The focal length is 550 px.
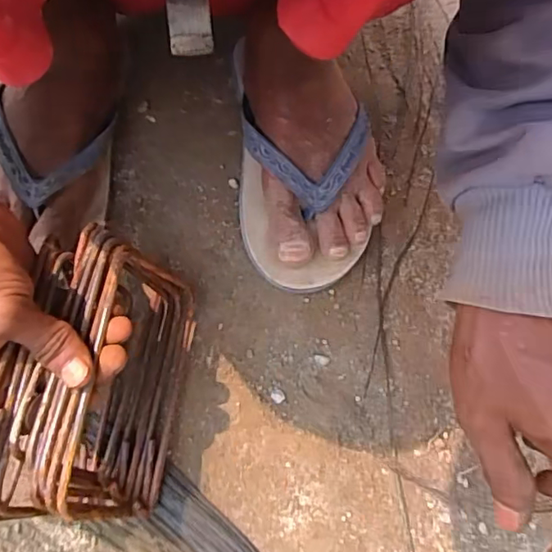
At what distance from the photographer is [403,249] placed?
17.55 inches

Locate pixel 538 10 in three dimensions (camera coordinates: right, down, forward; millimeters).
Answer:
(128, -132, 273)

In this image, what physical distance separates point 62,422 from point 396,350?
0.788 feet

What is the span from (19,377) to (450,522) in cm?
28.4

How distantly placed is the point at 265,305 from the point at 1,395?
19.6 cm

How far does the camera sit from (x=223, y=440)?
1.257 ft

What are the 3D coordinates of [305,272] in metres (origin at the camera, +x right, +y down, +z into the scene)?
(0.020, -0.005, 0.413)

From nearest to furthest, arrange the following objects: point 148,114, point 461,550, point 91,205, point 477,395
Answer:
point 477,395 → point 461,550 → point 91,205 → point 148,114

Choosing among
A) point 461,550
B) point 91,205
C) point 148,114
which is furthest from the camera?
point 148,114

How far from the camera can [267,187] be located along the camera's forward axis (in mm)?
410

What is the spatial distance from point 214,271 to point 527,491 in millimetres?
240

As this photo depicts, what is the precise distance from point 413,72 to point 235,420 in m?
0.349

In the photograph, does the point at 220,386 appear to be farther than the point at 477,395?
Yes

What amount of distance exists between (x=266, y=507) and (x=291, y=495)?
0.058 ft

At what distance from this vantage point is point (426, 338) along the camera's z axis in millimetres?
426

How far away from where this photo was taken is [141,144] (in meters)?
0.449

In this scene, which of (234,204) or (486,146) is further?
(234,204)

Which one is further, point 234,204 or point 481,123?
point 234,204

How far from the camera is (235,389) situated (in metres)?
0.394

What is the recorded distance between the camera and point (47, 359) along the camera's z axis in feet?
0.912

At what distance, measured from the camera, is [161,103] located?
46.8cm

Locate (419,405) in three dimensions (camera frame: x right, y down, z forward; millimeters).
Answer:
(98, 89, 407)

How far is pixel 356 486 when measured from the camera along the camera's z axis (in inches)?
14.98
